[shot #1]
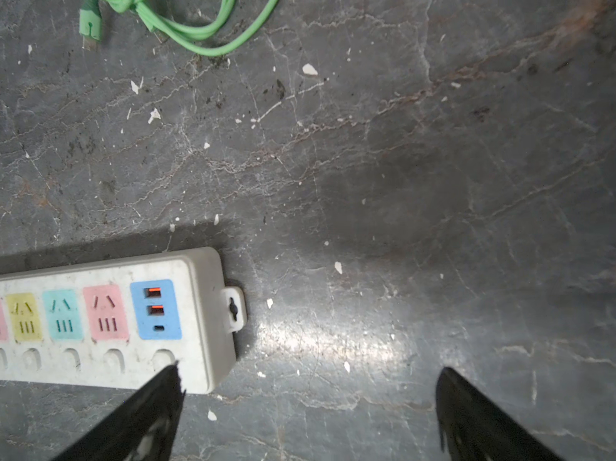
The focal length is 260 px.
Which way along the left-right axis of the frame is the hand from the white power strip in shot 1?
right

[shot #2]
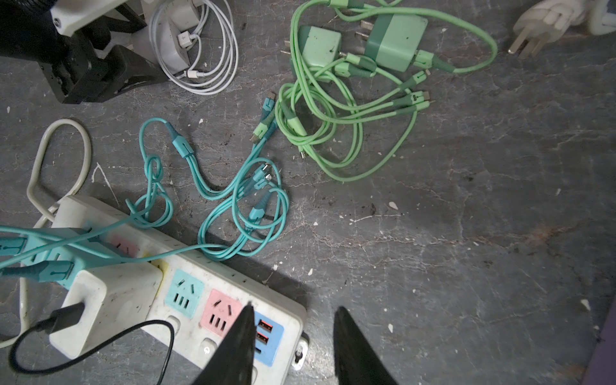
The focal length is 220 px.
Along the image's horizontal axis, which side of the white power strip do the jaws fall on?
right

